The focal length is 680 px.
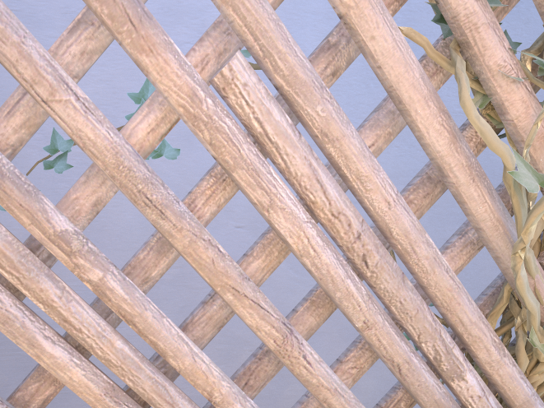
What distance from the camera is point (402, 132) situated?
88.4 inches

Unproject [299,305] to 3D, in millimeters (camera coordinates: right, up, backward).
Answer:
(29, -100, -756)

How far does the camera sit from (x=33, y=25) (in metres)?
2.04

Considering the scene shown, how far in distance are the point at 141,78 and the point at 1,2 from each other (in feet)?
4.93

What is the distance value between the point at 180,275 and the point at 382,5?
1.49 m

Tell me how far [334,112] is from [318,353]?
1600 millimetres

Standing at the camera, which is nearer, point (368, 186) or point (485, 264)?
point (368, 186)

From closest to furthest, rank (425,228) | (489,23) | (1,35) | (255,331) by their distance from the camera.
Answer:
(1,35)
(255,331)
(489,23)
(425,228)

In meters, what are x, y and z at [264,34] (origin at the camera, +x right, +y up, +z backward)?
(-0.01, 0.12, -0.66)

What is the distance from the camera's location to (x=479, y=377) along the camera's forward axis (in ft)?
2.46

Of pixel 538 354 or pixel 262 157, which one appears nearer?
pixel 262 157

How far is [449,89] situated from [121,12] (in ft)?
5.81

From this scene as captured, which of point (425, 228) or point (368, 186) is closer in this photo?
point (368, 186)

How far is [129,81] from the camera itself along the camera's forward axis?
82.0 inches

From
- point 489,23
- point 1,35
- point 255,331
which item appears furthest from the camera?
point 489,23

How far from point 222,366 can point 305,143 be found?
61.0 inches

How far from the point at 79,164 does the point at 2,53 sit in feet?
4.87

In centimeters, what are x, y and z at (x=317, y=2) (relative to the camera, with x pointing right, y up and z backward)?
(12, 48, -219)

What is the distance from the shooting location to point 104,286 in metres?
0.62

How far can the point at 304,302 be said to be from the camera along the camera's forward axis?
75 cm

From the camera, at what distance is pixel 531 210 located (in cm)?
71

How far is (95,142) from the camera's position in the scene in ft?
2.03

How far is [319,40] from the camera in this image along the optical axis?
219 cm
